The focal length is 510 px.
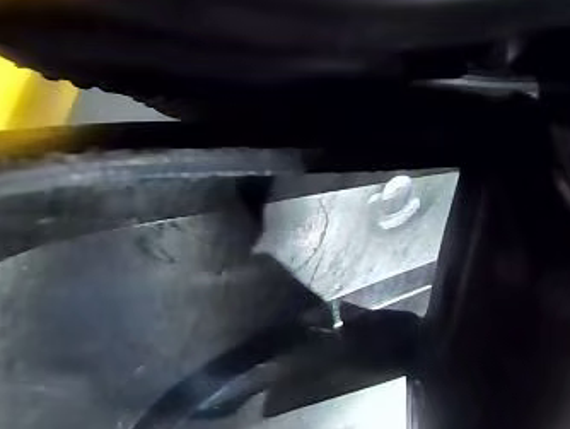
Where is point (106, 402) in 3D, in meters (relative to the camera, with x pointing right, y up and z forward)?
(-0.026, -0.028, 0.079)

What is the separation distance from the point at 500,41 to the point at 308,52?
0.065 feet

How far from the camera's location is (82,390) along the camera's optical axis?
0.077 metres

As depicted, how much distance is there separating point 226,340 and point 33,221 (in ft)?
0.109

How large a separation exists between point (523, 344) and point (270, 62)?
0.043m

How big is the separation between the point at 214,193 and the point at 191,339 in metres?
0.024

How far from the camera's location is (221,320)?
81 mm

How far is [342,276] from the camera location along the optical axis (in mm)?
87

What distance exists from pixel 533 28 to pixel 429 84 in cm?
1.6

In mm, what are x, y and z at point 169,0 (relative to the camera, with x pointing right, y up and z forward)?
(-11, 20, 50)

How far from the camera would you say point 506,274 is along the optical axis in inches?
2.24

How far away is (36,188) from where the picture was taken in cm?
6.3

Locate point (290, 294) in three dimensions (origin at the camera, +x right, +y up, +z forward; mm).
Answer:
(1, -13, 85)

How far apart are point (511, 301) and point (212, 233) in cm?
4.2

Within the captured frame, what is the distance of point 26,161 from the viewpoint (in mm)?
62

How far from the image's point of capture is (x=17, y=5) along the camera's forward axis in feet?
0.184

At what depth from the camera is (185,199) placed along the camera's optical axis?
0.233ft

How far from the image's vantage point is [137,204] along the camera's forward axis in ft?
0.228
